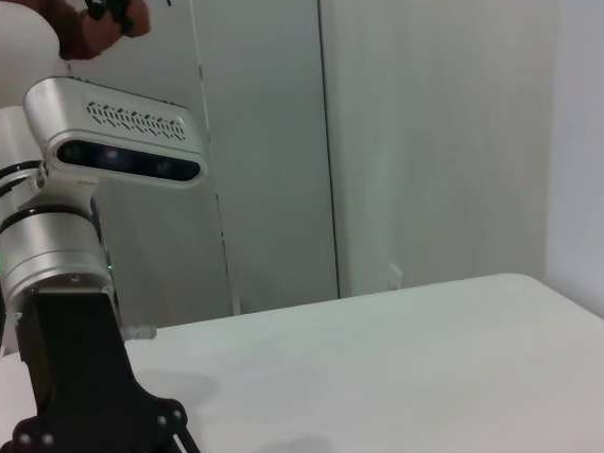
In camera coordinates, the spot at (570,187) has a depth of 0.69 m.
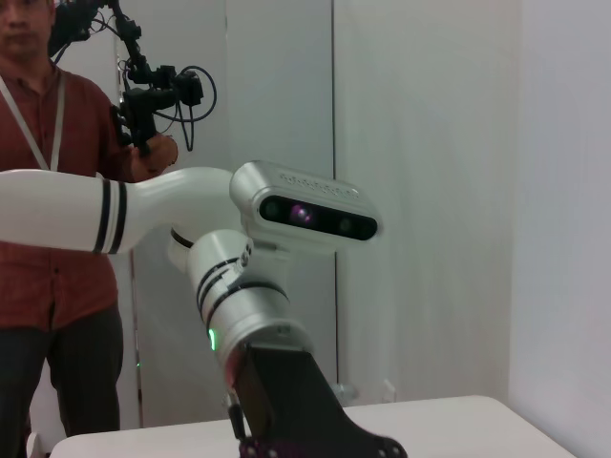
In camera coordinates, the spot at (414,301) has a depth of 1.40 m.
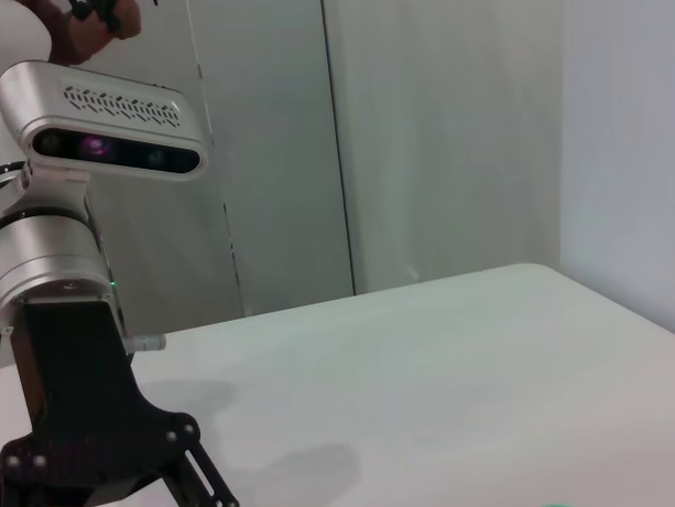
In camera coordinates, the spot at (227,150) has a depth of 1.86 m.
